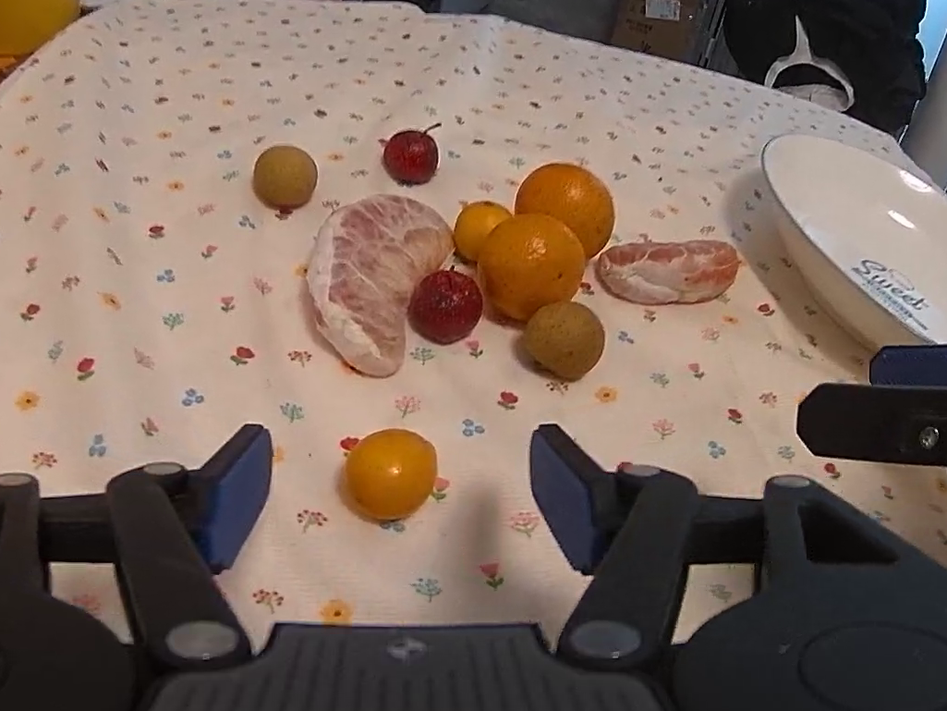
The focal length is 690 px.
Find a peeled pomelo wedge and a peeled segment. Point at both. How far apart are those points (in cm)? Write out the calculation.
Peeled pomelo wedge: at (372, 275), depth ≈ 24.0 cm
Peeled segment: at (668, 271), depth ≈ 26.5 cm
Gap across the image ≈ 11.8 cm
Depth gap = 26.5 − 24.0 = 2.5 cm
Total distance = √(gap across the image² + depth gap²) = √(11.8² + 2.5²) = 12.1 cm
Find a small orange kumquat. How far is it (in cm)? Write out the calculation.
Position in the image: (391, 474)
Edges: (342, 475), (437, 475)
Size in pixels = 437 − 342 = 95 px
Physical size ≈ 2.6 cm
Depth = focal length × physical size / size in pixels = 690 × 2.6 / 95 = 18.9 cm
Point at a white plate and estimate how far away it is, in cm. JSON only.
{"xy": [902, 251], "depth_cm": 34.0}
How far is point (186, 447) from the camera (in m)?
0.185
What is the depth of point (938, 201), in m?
0.349
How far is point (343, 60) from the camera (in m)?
0.426
